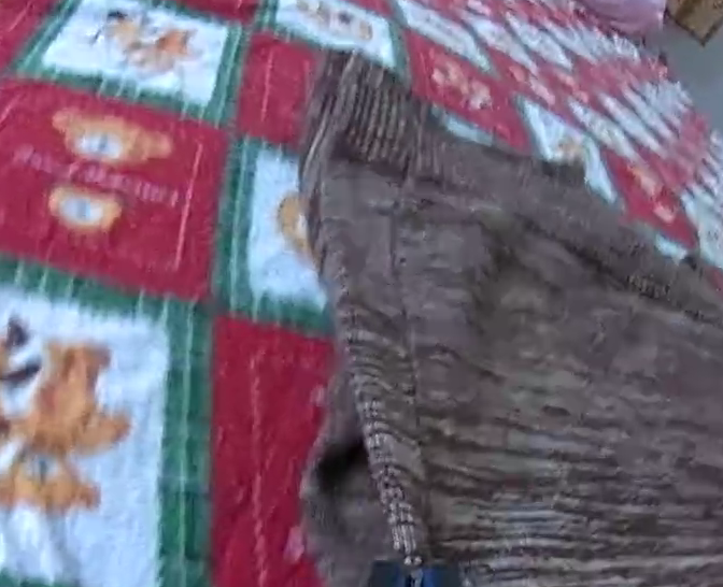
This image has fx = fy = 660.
Question: How far away does pixel [72, 390] sit from the point where this was shot?
1: 282 millimeters 2: 140 millimeters
Answer: 2

Question: From the camera's point of view, which is nearer: pixel [561, 258] or pixel [55, 548]?
1: pixel [561, 258] 2: pixel [55, 548]
Answer: 2

Question: Pixel [246, 399]: less than 91 millimeters from camera?
1: No 2: Yes
Answer: 1

Question: Looking from the camera, how much further away is pixel [344, 101] than pixel [43, 239]?
1: 22 millimeters 2: 83 millimeters 3: 43 millimeters
Answer: 2

